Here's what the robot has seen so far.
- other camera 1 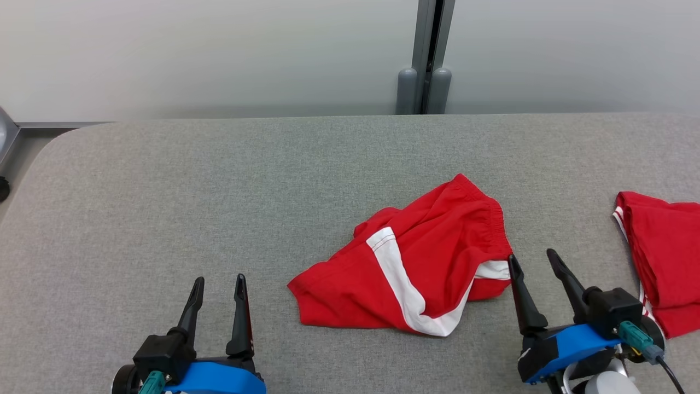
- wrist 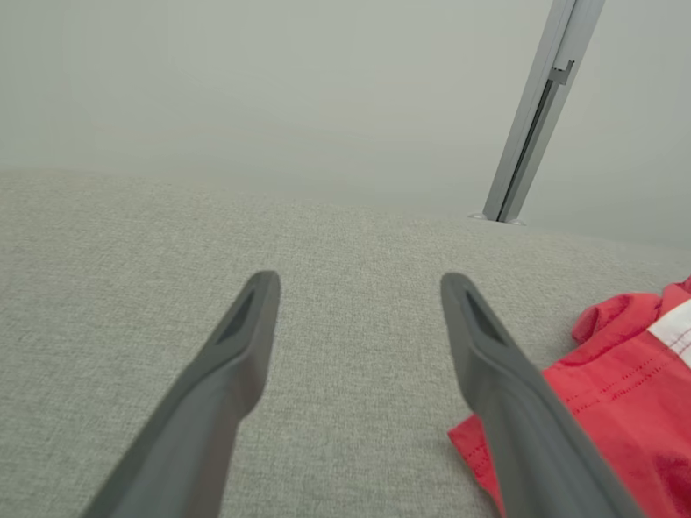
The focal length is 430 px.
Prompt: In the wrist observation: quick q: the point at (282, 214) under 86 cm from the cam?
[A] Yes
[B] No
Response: A

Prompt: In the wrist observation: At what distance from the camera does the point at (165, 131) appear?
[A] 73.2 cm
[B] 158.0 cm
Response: A

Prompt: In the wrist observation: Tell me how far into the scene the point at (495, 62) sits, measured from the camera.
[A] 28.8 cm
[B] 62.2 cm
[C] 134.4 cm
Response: B

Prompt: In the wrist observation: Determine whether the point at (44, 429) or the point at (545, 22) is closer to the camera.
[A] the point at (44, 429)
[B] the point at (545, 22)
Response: A

